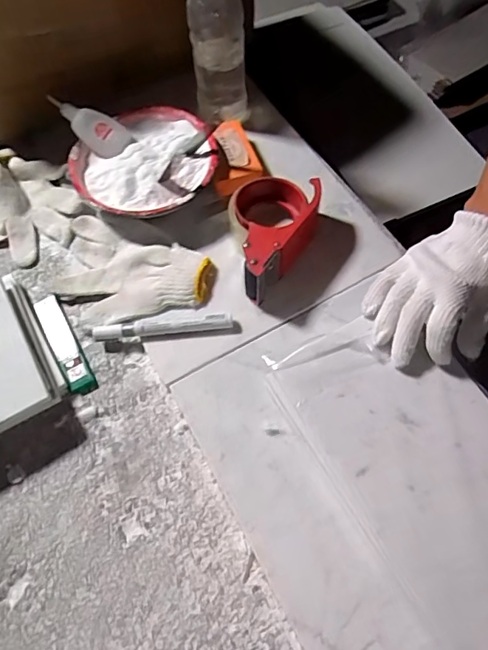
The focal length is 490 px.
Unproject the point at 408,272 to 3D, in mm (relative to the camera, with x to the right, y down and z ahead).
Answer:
(156, -50, 452)

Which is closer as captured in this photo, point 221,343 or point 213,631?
point 213,631

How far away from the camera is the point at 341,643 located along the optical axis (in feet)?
1.325

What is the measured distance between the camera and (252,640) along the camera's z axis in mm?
415

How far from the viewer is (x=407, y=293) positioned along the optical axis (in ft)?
1.442

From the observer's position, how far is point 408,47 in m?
1.527

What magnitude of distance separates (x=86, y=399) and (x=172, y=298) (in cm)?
13.5

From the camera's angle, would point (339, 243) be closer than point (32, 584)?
No

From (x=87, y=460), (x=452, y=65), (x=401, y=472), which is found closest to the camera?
(x=401, y=472)

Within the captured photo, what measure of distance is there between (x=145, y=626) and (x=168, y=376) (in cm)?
21.4

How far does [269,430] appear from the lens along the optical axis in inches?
18.61

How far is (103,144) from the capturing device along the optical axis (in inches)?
22.38

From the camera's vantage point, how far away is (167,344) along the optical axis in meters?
0.513

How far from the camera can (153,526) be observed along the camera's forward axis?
452 millimetres

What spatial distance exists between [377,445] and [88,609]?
11.05 inches

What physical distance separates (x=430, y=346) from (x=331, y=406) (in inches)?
4.07

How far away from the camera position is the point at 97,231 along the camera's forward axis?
56.4 cm

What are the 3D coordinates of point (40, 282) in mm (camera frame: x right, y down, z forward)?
(-232, -49, 561)

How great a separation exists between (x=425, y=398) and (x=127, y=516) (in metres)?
0.291

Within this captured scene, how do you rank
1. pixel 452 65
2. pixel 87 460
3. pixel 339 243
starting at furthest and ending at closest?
pixel 452 65, pixel 339 243, pixel 87 460

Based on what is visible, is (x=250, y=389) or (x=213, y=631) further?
(x=250, y=389)

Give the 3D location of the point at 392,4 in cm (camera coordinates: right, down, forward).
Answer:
(47.9, -103.6, 149.6)

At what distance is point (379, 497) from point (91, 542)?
0.256m
